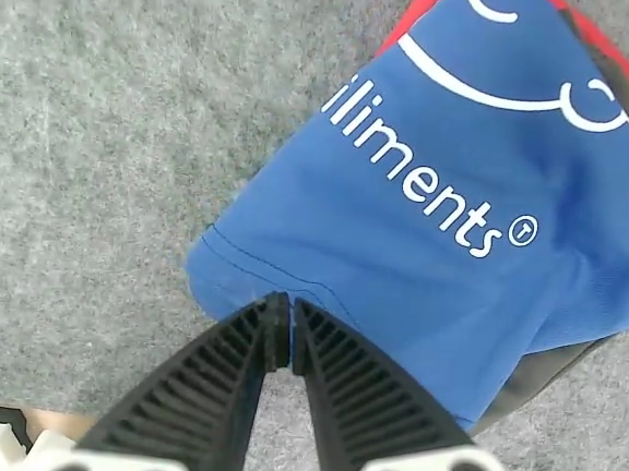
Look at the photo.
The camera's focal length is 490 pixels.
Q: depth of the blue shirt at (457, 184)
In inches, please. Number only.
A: 7.2
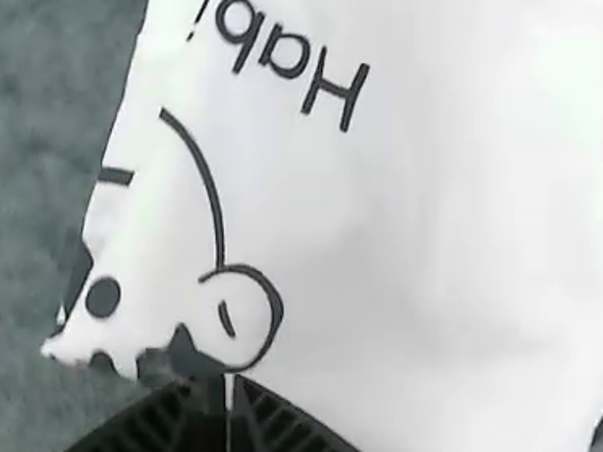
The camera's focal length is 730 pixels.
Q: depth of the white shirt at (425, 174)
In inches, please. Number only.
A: 7.7
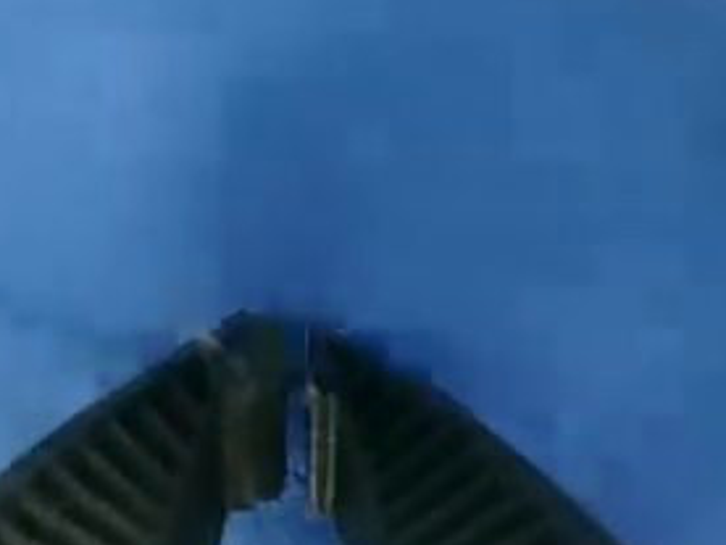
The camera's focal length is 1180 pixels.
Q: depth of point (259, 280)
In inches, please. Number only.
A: 5.4
